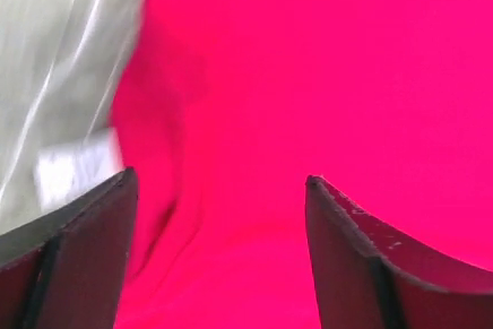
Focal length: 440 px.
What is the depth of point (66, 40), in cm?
22.0
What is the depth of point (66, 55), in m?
0.222
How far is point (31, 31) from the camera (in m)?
0.212
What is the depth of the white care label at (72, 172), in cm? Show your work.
Physical span ≈ 4.5 cm
Endpoints: (37, 183), (120, 158)
Apparent span = √((120 − 37)² + (183 − 158)²) = 87 px
Depth = focal length × physical span / apparent span = 440 × 4.5 / 87 = 22.8 cm
